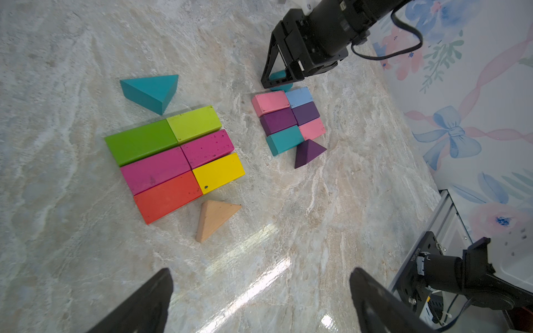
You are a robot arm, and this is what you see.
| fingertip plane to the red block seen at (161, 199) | 9.6 cm |
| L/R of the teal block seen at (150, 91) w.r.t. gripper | left |
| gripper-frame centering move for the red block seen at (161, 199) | 10.3 cm left; 2.5 cm down |
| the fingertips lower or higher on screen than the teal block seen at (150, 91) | lower |
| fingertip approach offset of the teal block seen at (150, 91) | 14.8 cm |
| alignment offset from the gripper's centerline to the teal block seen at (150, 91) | 11.8 cm left; 6.7 cm up |
